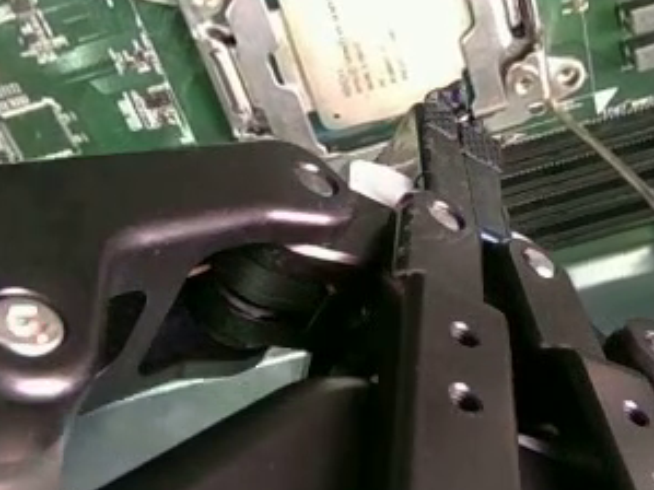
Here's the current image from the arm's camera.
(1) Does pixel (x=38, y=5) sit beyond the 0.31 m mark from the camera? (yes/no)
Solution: No.
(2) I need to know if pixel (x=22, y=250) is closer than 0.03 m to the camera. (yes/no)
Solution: No.
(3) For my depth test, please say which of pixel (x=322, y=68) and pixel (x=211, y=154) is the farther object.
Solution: pixel (x=322, y=68)
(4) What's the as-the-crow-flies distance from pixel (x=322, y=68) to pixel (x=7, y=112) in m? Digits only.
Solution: 0.085
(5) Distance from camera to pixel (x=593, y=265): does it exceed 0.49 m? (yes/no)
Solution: No.
